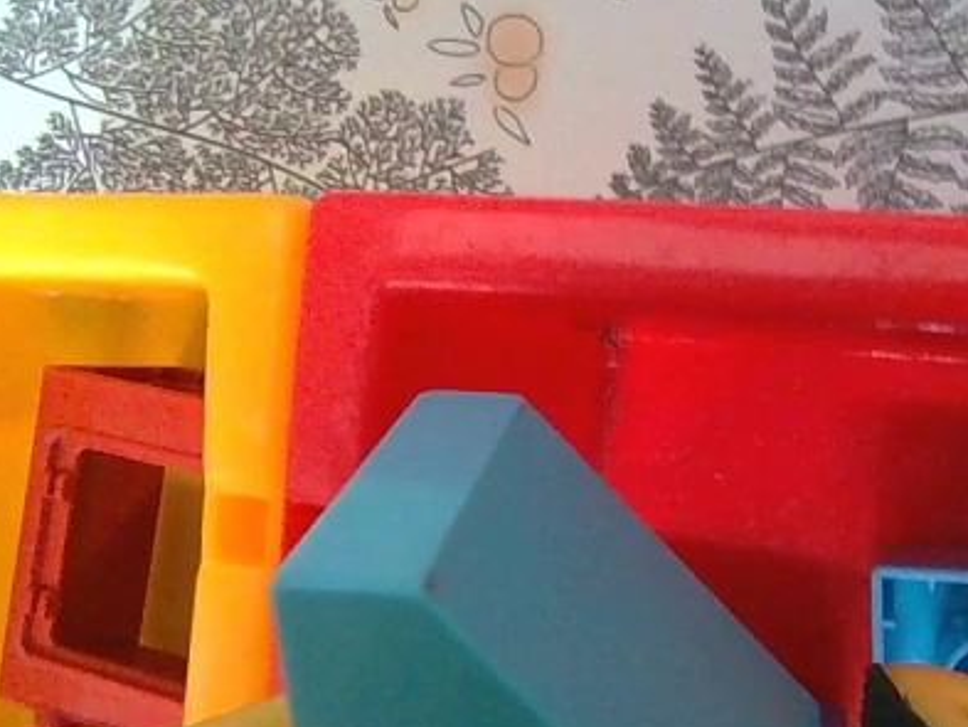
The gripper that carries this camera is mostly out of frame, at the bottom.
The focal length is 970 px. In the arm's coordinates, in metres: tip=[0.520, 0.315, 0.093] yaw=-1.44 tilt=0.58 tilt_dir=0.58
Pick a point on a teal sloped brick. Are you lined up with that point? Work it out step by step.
Teal sloped brick: pixel (506, 622)
Going straight down, the gripper lands at: (635, 713)
Error right in the image ≈ -0.001 m
Error up in the image ≈ 0.015 m
Image right, in the arm's axes = (cos(yaw), sin(yaw)) = (cos(-1.44), sin(-1.44)) = (0.130, -0.991)
Image up, in the arm's axes = (-sin(yaw), cos(yaw)) = (0.991, 0.130)
Move = error right × image right + error up × image up = -0.001 × (0.130, -0.991) + 0.015 × (0.991, 0.130) = (0.015, 0.003) m
New position = tip + move = (0.520, 0.315) + (0.015, 0.003) = (0.535, 0.318) m
Length of the move = √(0.015² + 0.003²) = 0.015 m
Lined up (within 0.02 m)? 0.015 < 0.02, so yes
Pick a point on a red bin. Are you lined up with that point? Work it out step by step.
Red bin: pixel (860, 287)
Going straight down, the gripper lands at: (635, 713)
Error right in the image ≈ 0.022 m
Error up in the image ≈ 0.039 m
Image right, in the arm's axes = (cos(yaw), sin(yaw)) = (cos(-1.44), sin(-1.44)) = (0.130, -0.991)
Image up, in the arm's axes = (-sin(yaw), cos(yaw)) = (0.991, 0.130)
Move = error right × image right + error up × image up = 0.022 × (0.130, -0.991) + 0.039 × (0.991, 0.130) = (0.042, -0.017) m
New position = tip + move = (0.520, 0.315) + (0.042, -0.017) = (0.562, 0.298) m
Length of the move = √(0.042² + (-0.017)²) = 0.045 m
Lined up (within 0.02 m)? 0.045 ≥ 0.02, so no
